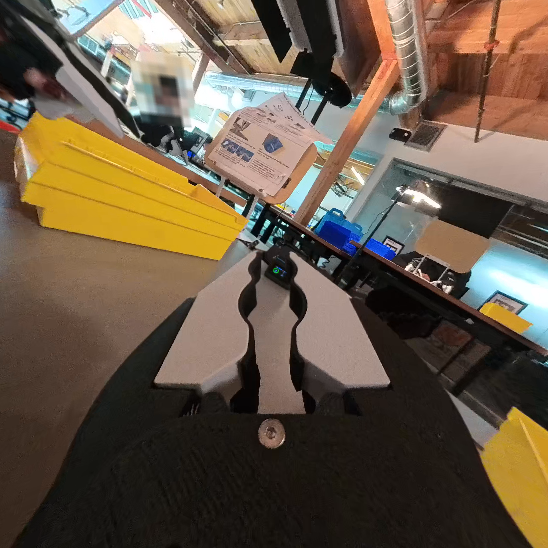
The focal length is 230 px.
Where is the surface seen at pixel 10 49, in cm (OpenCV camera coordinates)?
(-23.4, -19.9, 20.4)

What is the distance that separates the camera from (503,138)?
3011 millimetres

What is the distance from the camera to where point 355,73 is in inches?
105.60

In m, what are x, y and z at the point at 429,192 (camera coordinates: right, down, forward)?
(2.430, -1.269, 3.581)

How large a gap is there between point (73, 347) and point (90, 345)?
0.010 meters

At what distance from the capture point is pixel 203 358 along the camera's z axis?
7.1cm

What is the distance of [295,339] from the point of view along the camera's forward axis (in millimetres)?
77

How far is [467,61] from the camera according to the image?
9.273 feet

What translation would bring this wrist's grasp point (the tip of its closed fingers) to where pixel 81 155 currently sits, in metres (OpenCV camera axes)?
(-0.203, -0.112, 0.090)

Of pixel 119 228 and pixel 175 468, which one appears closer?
pixel 175 468

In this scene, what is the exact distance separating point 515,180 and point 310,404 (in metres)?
4.232

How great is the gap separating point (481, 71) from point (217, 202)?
13.993 ft

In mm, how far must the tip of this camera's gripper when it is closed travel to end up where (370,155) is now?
4802

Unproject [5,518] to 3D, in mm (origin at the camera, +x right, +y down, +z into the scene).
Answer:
(-107, 97, 92)

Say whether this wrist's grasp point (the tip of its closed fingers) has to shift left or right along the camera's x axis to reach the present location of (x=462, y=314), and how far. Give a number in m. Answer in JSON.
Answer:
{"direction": "right", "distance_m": 1.176}

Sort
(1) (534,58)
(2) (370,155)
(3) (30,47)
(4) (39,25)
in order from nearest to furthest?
(3) (30,47)
(4) (39,25)
(1) (534,58)
(2) (370,155)

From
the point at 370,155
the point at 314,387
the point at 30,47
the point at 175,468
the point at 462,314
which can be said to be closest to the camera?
the point at 175,468

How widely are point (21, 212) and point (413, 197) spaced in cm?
186.1

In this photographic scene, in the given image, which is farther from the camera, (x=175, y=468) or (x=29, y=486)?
(x=29, y=486)

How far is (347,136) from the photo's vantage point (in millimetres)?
2924

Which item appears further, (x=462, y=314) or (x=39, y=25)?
(x=462, y=314)

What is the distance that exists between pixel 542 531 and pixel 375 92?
368.2 cm

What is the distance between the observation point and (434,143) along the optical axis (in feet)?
11.433

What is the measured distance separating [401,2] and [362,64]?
0.883m

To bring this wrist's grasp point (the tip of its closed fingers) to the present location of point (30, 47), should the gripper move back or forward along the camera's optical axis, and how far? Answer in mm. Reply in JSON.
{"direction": "forward", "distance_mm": 48}

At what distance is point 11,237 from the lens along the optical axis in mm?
227

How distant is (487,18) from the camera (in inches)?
86.09
